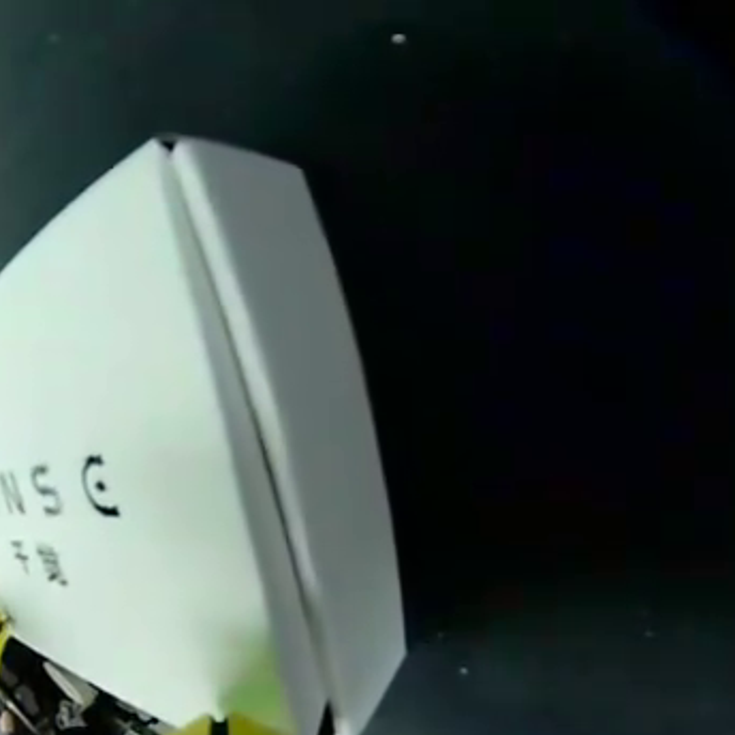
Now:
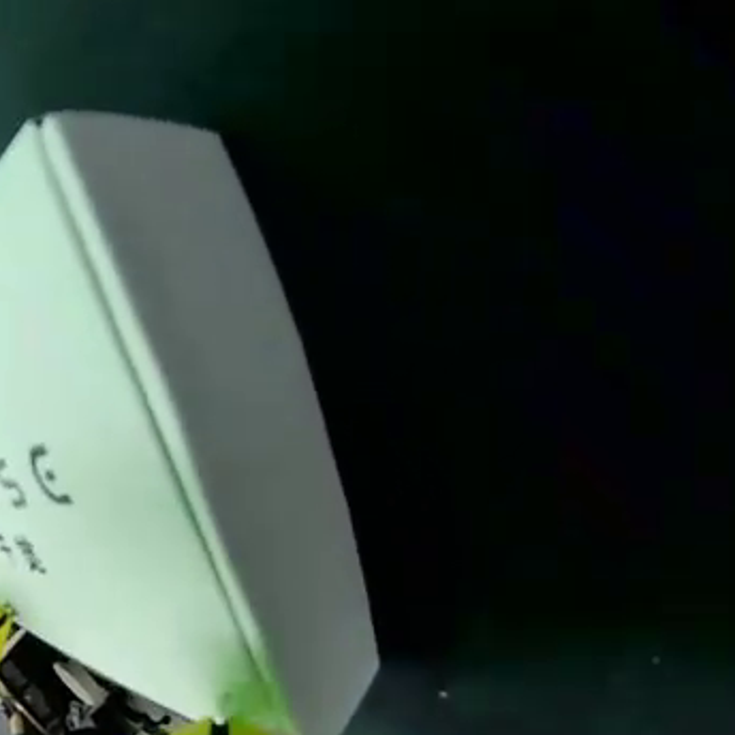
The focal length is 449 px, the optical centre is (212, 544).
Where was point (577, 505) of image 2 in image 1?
[582, 507]
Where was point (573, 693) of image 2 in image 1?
[577, 667]
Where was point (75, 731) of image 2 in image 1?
[65, 730]
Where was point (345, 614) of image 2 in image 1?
[387, 598]
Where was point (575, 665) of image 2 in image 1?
[579, 642]
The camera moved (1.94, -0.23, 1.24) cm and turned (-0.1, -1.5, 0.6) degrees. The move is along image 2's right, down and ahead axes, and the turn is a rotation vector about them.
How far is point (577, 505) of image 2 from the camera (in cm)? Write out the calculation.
Match in image 1: (582, 507)
Lens distortion: too large to triangulate
Estimated depth ≈ 6.1 cm
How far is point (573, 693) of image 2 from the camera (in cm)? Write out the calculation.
Match in image 1: (577, 667)
Lens distortion: too large to triangulate
Estimated depth ≈ 7.9 cm
